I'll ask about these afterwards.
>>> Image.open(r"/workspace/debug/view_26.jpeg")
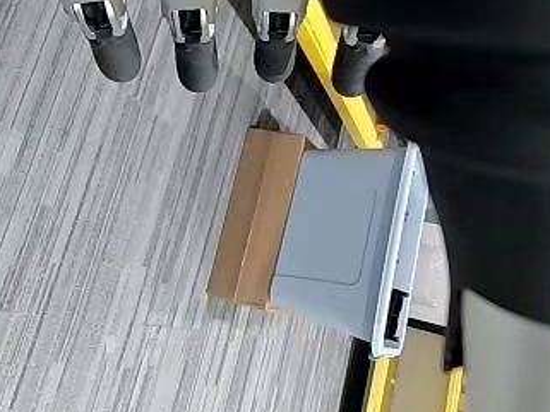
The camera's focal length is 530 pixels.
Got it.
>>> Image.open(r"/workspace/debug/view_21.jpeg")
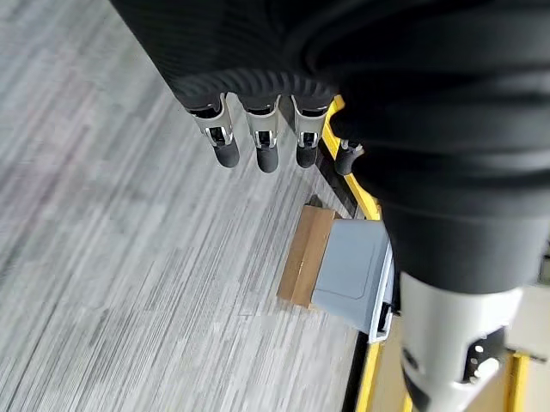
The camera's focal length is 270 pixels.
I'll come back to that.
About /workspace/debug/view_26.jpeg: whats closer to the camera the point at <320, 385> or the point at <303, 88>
the point at <303, 88>

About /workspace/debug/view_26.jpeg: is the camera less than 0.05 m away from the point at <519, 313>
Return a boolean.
false

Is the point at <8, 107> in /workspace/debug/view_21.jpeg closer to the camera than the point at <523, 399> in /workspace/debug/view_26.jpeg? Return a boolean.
false

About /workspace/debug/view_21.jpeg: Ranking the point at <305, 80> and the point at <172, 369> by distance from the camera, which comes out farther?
the point at <172, 369>

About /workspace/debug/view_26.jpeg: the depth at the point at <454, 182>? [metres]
0.065 m

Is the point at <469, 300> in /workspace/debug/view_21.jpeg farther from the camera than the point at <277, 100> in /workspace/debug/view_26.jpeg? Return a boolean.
false

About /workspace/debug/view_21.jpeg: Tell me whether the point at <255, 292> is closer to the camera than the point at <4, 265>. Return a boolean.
false

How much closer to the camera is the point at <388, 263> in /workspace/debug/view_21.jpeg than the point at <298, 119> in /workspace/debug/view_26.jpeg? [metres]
0.460 m

